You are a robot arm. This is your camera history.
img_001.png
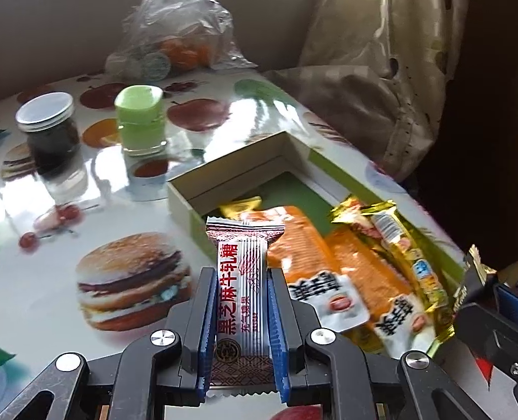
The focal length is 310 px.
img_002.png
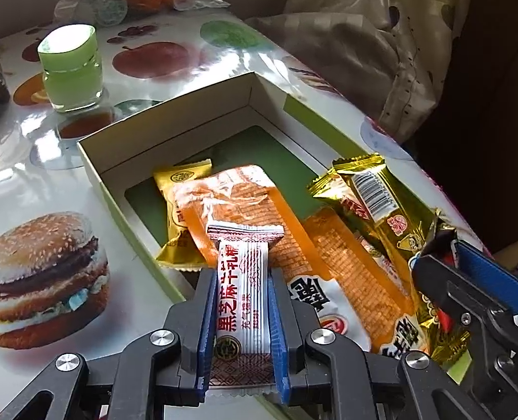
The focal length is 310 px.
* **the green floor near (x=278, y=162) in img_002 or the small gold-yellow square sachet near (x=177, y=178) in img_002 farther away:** The green floor.
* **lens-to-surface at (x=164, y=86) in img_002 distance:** 26.1 centimetres.
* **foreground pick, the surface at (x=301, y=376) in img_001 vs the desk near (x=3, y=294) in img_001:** The surface at (x=301, y=376) in img_001.
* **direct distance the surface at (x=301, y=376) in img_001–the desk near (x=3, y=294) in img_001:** 25.1 centimetres.
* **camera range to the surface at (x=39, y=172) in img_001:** 28.1 centimetres.
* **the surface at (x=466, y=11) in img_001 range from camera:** 45.1 centimetres.
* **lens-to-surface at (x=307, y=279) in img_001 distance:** 21.0 centimetres.
